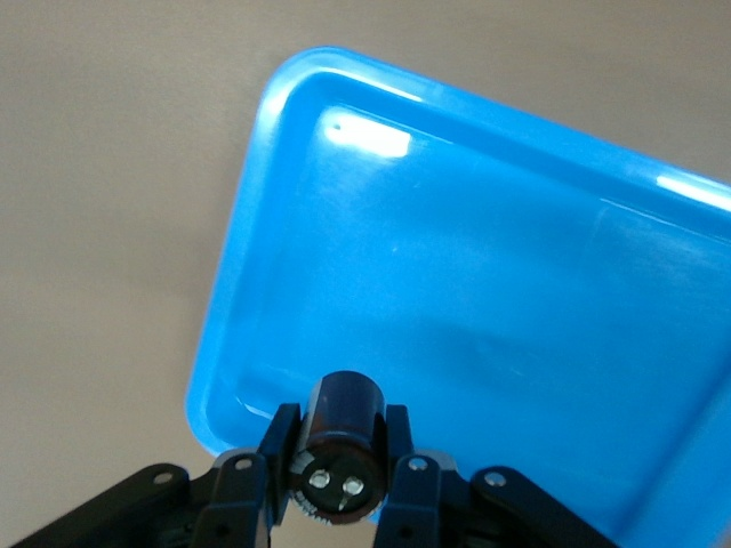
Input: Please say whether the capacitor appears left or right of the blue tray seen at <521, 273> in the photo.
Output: left
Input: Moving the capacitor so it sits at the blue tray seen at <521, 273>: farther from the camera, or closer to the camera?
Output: farther
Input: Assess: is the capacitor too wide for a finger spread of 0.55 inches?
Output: yes
